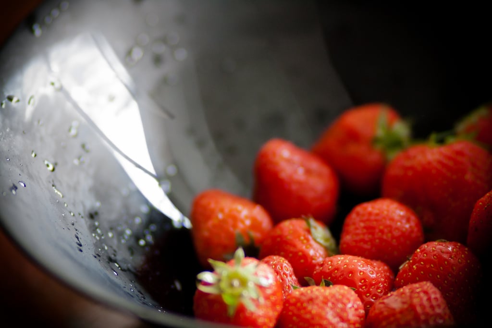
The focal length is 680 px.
Which has the larger depth value, the strawberry calyx @ <233, 283> or the strawberry @ <362, 145>?
the strawberry
Which of these is closer to the viewer: the spot at <293, 167> or the spot at <22, 158>?
the spot at <22, 158>
I need to know which is nearer the camera, the spot at <436, 24> or the spot at <123, 191>.
the spot at <123, 191>
